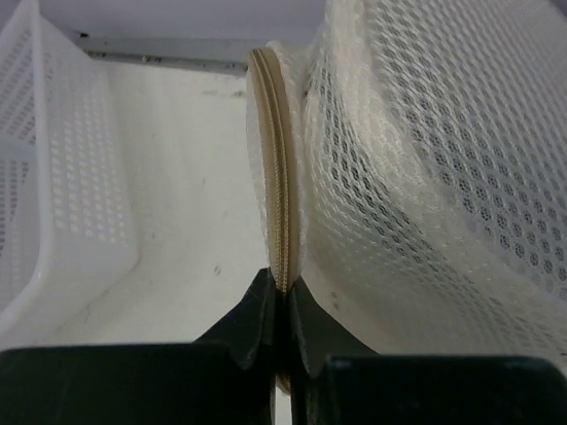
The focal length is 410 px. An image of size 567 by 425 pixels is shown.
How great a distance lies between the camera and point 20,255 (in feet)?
1.68

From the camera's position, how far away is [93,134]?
406 mm

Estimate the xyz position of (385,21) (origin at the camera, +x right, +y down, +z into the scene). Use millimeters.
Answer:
(34, -63, 133)

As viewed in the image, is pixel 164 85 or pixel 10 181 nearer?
pixel 164 85

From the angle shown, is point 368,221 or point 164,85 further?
point 164,85

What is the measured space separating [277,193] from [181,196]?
0.27 m

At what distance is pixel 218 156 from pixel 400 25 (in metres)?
0.24

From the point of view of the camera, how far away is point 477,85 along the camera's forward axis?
0.13 m

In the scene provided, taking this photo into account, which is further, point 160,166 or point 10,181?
point 10,181

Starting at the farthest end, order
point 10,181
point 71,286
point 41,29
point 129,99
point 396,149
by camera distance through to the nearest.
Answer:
point 10,181 > point 129,99 > point 41,29 > point 71,286 > point 396,149

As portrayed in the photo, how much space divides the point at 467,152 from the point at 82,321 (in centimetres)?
44.4

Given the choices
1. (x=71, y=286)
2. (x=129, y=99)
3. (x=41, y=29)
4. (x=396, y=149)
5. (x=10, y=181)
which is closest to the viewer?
(x=396, y=149)

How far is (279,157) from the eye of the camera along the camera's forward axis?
12.3 cm

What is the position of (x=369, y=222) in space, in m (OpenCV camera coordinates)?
(0.027, 0.003, 0.127)

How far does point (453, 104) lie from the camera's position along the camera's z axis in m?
0.12

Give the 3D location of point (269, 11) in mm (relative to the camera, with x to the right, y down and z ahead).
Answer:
(-11, -157, 316)

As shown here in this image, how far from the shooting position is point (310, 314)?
97mm

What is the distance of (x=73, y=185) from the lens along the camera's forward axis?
342 mm

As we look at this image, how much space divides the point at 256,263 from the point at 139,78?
290 millimetres

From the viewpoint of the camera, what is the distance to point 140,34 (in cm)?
49.2

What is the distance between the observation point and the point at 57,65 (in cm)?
39.9

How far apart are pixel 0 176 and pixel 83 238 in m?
0.33

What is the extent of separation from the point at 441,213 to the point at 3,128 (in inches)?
24.90
